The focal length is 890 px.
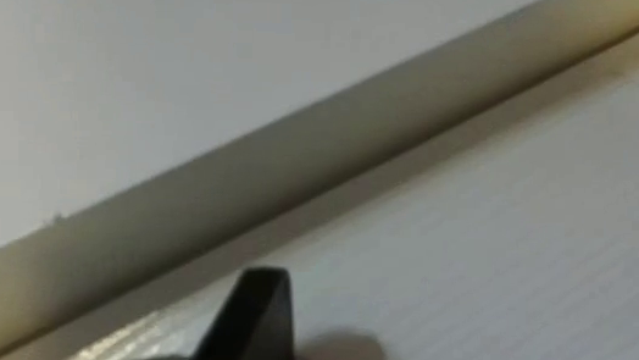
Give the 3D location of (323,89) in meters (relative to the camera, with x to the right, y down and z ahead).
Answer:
(0.001, -0.017, 0.167)

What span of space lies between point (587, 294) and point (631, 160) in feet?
0.13

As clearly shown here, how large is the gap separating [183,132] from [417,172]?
55mm

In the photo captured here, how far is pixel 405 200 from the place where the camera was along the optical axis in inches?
7.37

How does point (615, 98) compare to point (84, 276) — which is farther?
point (615, 98)

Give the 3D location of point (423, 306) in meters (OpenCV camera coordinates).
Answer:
(0.020, 0.024, 0.171)

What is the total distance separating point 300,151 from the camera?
6.82 inches

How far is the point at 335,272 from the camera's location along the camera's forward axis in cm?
17.5

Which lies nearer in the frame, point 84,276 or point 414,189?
point 84,276

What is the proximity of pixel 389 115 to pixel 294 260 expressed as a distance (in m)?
0.04

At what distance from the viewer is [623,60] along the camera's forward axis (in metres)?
0.21

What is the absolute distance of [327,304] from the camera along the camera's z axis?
171 mm

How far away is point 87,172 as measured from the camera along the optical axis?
0.16 metres

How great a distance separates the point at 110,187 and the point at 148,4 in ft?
0.17

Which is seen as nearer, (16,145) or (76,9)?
(16,145)

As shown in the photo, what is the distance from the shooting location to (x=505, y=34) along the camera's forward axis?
7.32 inches

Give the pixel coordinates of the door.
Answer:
(544, 256)

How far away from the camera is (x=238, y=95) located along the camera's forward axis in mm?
168
